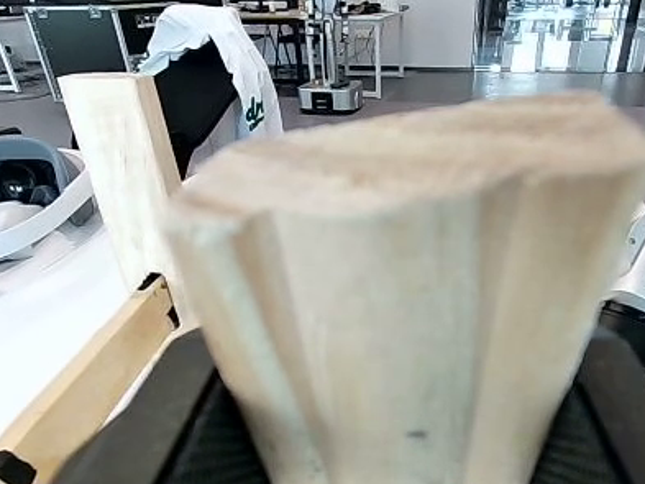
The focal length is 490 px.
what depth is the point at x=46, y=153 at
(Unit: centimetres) It's roughly 68.8 cm from the lens.
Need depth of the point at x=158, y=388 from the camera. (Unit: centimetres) I'd say 6.8 cm.
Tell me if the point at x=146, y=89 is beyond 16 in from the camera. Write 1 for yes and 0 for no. 0
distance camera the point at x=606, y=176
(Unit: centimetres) Close to 4.8 cm.
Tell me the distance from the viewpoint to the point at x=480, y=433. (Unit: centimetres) Estimated at 6.4 cm.
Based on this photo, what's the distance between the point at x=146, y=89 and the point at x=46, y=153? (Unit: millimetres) Close to 522 mm.
